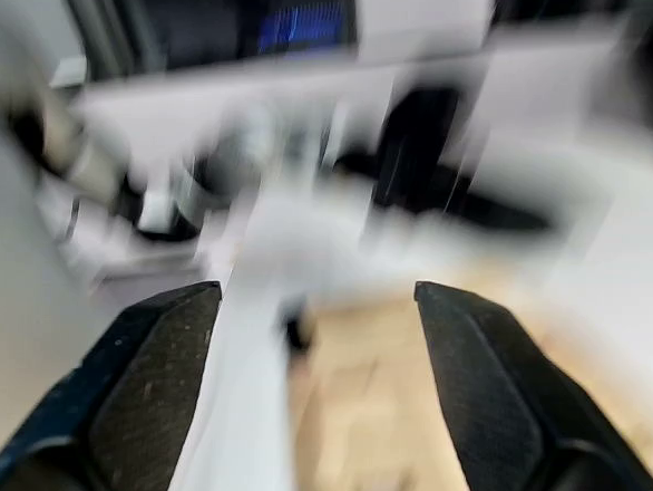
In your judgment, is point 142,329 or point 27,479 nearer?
point 27,479

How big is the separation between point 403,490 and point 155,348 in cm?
17.0

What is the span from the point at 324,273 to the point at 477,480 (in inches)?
13.01

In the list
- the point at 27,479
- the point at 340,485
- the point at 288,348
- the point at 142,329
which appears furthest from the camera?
the point at 288,348

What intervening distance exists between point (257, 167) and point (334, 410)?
0.722 ft

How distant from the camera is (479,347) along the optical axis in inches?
2.51

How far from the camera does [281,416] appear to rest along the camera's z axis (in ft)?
0.814

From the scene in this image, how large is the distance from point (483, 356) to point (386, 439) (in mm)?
166

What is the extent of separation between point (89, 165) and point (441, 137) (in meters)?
0.348

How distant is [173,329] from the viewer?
7.3cm

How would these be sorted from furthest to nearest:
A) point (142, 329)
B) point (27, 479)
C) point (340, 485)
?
point (340, 485), point (142, 329), point (27, 479)

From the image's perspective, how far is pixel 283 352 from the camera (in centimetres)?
30.1

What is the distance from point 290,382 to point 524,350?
0.241 metres

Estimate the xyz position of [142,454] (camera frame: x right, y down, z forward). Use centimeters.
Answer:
(-3.3, 3.8, 5.9)

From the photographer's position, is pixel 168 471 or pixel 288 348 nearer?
pixel 168 471

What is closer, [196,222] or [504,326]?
[504,326]

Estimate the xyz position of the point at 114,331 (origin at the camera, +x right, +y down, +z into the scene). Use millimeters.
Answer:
(-41, 17, 65)

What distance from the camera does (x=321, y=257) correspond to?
42.4cm

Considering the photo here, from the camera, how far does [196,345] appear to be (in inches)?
3.33

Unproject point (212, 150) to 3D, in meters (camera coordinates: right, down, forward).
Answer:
(-0.111, -0.092, 0.338)

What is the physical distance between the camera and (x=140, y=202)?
402mm

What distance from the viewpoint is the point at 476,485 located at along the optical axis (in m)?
0.064

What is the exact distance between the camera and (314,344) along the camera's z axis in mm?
301
